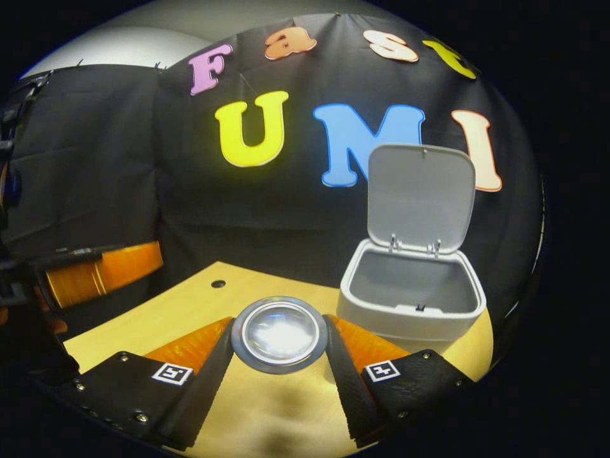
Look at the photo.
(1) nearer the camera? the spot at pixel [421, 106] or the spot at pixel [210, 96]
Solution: the spot at pixel [421, 106]
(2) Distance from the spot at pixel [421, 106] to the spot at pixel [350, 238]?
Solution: around 54.1 cm
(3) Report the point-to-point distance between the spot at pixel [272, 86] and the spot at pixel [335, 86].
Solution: around 21.4 cm
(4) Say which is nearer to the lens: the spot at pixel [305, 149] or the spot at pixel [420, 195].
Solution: the spot at pixel [420, 195]
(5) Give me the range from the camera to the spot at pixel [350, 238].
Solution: around 63.2 cm
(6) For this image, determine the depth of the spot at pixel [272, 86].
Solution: around 52.2 cm
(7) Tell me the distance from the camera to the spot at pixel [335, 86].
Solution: around 47.5 cm
